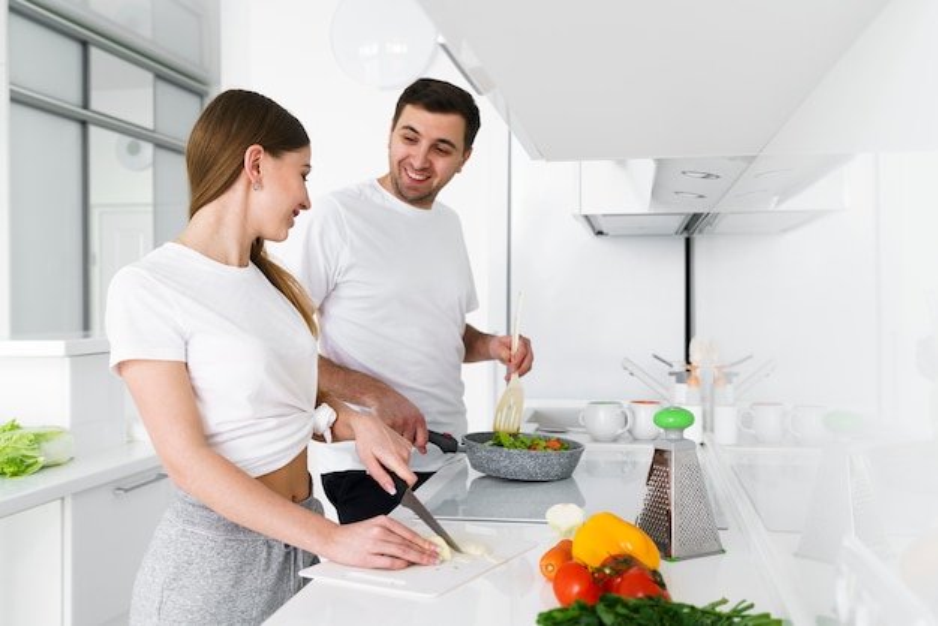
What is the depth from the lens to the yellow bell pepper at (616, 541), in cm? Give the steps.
Edges: (571, 550), (660, 552)
True size across the line of sight ≈ 10.4 cm
Apparent size = √((660 − 571)² + (552 − 550)²) = 89 px
Focal length ≈ 900 px
Depth = focal length × true size / apparent size = 900 × 10.4 / 89 = 105.2 cm
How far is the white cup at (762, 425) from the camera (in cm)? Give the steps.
Edges: (739, 422), (786, 422)
True size across the line of sight ≈ 6.5 cm
Apparent size = 786 − 739 = 47 px
Depth = focal length × true size / apparent size = 900 × 6.5 / 47 = 124.5 cm
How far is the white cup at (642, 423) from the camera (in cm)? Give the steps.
Edges: (645, 400), (645, 442)
True size across the line of sight ≈ 10.7 cm
Apparent size = 442 − 400 = 42 px
Depth = focal length × true size / apparent size = 900 × 10.7 / 42 = 229.3 cm
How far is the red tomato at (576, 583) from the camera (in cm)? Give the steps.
Edges: (552, 588), (601, 588)
True size across the line of sight ≈ 5.2 cm
Apparent size = 601 − 552 = 49 px
Depth = focal length × true size / apparent size = 900 × 5.2 / 49 = 95.5 cm
